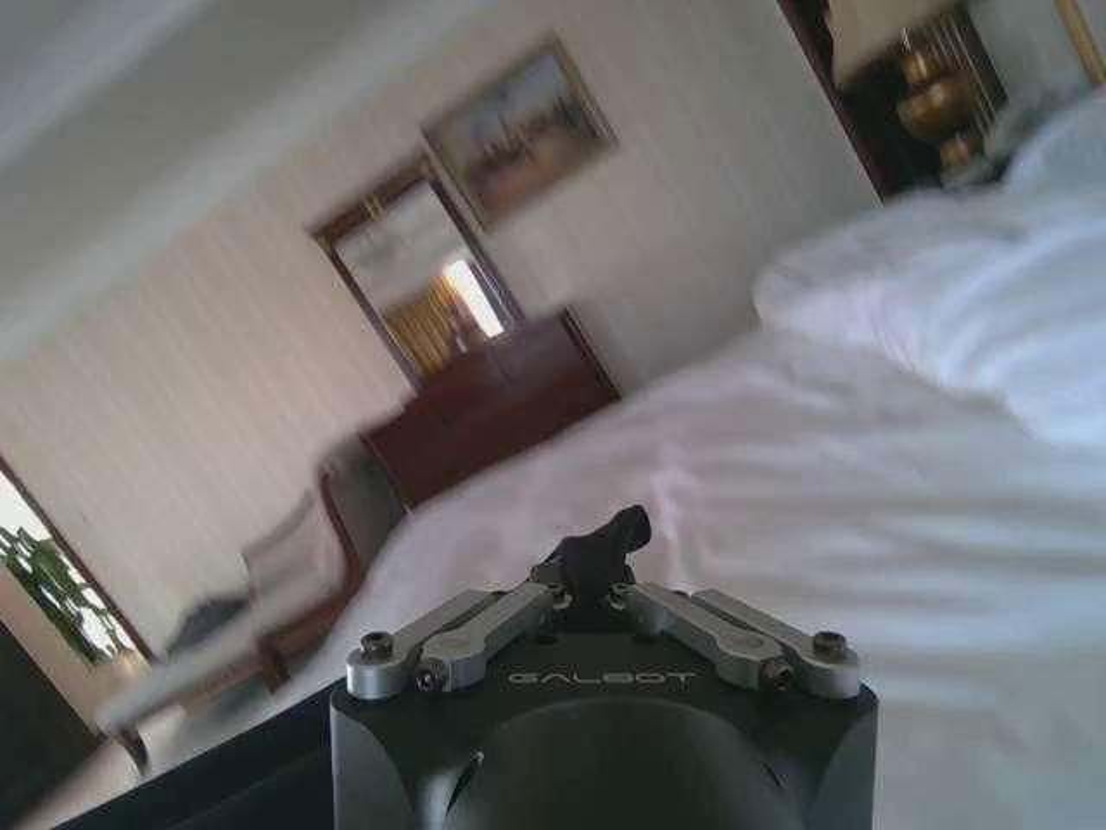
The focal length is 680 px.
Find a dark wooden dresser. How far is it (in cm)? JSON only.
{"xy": [536, 379], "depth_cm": 314.1}
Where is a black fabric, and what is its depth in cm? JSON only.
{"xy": [213, 612], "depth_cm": 350.7}
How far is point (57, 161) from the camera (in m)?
2.754
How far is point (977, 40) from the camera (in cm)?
207.6
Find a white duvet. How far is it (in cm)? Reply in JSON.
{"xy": [866, 502], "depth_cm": 60.1}
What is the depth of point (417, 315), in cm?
354.6
